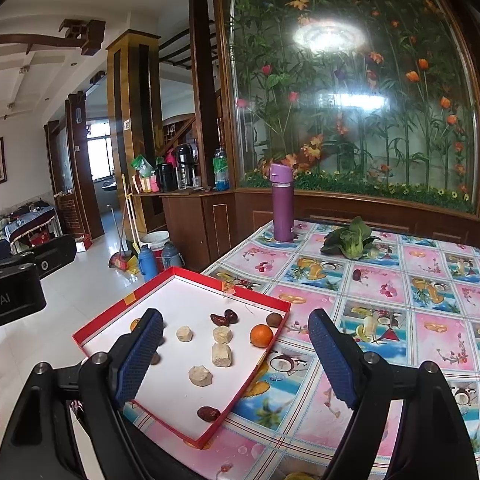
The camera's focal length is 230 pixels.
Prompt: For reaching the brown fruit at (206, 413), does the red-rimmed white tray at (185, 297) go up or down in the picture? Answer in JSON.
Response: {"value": "down"}

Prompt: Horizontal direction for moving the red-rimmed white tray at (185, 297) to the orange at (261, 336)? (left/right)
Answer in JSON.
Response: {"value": "right"}

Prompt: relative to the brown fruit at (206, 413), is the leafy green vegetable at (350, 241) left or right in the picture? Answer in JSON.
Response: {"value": "right"}

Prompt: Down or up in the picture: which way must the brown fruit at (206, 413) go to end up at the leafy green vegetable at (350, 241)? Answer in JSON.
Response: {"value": "up"}

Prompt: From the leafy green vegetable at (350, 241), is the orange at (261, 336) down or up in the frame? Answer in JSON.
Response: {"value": "down"}

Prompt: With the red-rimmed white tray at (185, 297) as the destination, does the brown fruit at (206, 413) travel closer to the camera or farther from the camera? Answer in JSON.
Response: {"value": "farther"}

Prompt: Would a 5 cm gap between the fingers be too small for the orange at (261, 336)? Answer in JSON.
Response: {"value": false}

